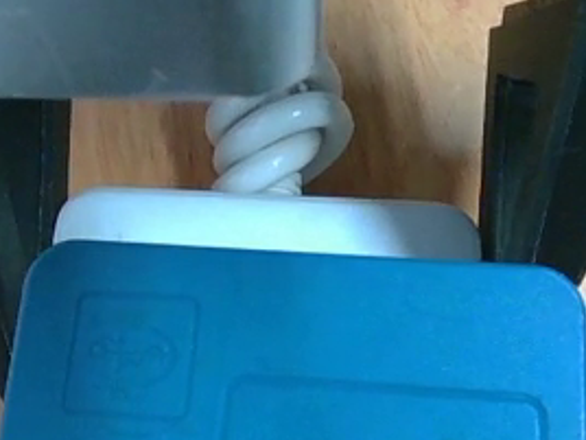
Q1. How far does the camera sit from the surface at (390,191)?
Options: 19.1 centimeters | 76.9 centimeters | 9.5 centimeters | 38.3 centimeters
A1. 19.1 centimeters

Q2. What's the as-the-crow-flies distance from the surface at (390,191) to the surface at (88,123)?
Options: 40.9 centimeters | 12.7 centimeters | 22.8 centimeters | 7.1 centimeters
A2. 7.1 centimeters

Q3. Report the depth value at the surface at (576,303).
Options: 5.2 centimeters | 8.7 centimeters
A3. 8.7 centimeters

